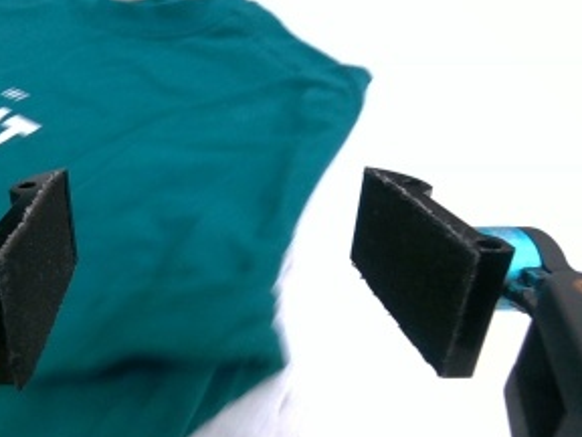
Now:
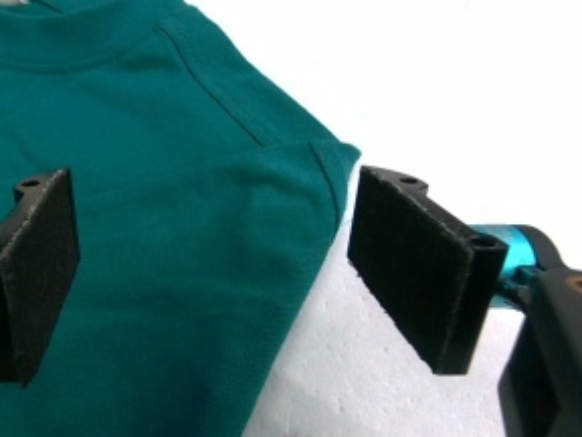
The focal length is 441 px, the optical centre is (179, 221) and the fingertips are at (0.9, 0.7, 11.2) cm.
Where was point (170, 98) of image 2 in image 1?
[244, 50]
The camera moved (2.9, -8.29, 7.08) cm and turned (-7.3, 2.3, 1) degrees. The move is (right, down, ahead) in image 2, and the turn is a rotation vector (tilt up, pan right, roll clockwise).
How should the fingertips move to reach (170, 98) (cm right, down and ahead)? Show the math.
In image 1: (244, 50)
Lens distortion: small
With the camera's turn undone = (244, 50) rotated by (7.3, -2.3, -1) degrees = (226, -18)
Parallax in y = -18 - 98 = -116 px
Pixels from centre = -18 - 221 = -239 px
Depth = (focal length × move down - pixels from centre × move ahead) / parallax = (441 × (-8.29) - (-239) × 7.08) / (-116) = (-3655.89 - (-1692.12)) / (-116) = -1963.77 / (-116) = 16.9 cm
Right of the camera = (x - centre x) × depth / focal length = (170 - 179) × 16.9 / 441 = -0.3 cm
Down from the camera = (y - centre y) × depth / focal length = (98 - 221) × 16.9 / 441 = -4.7 cm
From the fingertips = (right, down, depth) - fingertips = (-0.3, -4.7, 16.9) - (0.9, 0.7, 11.2) = (-1.2, -5.4, 5.7) cm
Would the fingertips close on that exact spot? no
